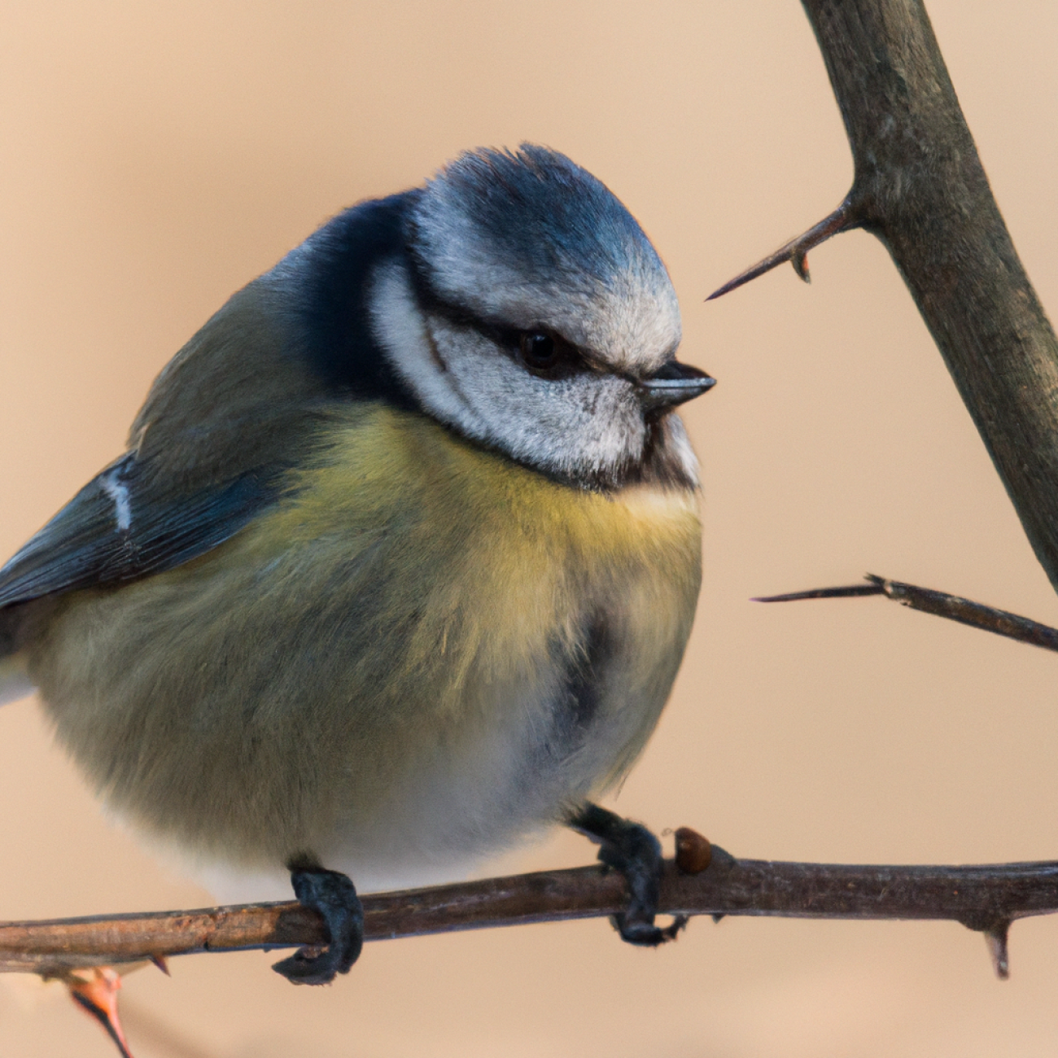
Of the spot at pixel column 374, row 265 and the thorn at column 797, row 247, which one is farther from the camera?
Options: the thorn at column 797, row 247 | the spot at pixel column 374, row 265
the spot at pixel column 374, row 265
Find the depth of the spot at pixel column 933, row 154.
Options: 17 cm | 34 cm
17 cm
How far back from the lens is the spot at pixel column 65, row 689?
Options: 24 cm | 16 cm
24 cm
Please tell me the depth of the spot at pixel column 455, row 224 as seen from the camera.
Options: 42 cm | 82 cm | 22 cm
22 cm
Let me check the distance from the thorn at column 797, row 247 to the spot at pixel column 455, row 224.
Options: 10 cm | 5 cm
5 cm
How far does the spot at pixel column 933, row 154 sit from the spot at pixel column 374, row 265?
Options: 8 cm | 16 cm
8 cm
